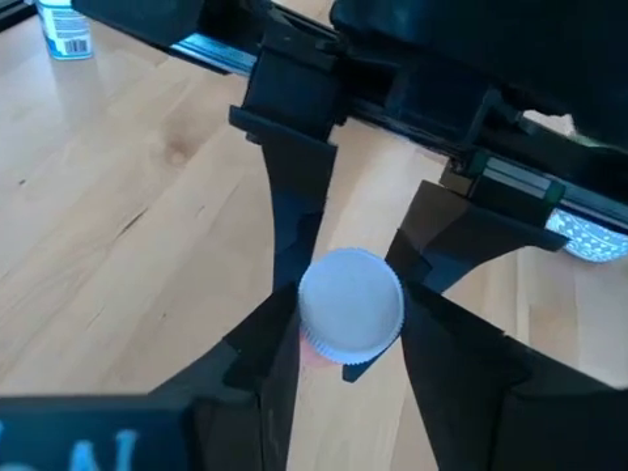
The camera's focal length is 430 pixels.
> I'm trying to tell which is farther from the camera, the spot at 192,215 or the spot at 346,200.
the spot at 346,200
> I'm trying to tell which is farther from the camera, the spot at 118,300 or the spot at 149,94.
the spot at 149,94
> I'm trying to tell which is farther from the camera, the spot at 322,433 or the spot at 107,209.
the spot at 107,209
